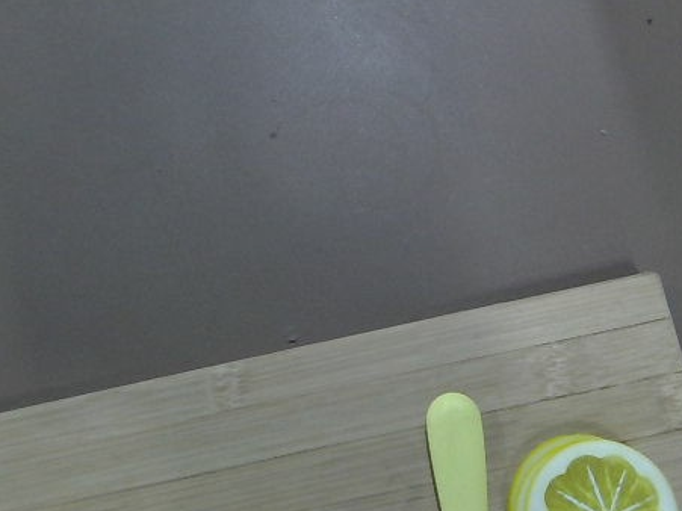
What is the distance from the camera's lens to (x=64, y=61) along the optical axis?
336 mm

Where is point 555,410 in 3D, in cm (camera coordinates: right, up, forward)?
(8.8, -6.3, 28.4)

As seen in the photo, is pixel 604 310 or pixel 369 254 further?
pixel 369 254

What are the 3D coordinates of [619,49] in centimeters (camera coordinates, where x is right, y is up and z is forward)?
(13.1, 9.7, 33.2)

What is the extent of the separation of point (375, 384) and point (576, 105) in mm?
161

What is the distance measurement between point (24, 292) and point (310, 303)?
13.0 cm

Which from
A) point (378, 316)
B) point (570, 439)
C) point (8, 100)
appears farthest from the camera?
point (8, 100)

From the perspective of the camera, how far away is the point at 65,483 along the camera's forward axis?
283 mm

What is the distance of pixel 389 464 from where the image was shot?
282 mm

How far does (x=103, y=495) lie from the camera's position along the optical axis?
0.926 feet

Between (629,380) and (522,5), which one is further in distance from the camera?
(522,5)

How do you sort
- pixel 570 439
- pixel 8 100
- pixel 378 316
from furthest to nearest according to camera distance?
1. pixel 8 100
2. pixel 378 316
3. pixel 570 439

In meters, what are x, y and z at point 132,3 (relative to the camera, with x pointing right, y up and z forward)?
(-0.101, 0.122, 0.340)

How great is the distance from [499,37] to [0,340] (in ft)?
0.883

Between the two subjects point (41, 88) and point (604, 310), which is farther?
point (41, 88)

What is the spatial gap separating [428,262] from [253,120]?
0.346 ft

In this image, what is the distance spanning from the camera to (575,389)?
11.25 inches

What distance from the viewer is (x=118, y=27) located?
0.338m

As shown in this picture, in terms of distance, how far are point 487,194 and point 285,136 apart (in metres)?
0.097

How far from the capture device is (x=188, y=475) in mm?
283

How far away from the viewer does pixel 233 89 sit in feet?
1.089

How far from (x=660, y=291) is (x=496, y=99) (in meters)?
0.113

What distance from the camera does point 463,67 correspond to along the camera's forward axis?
1.089 ft
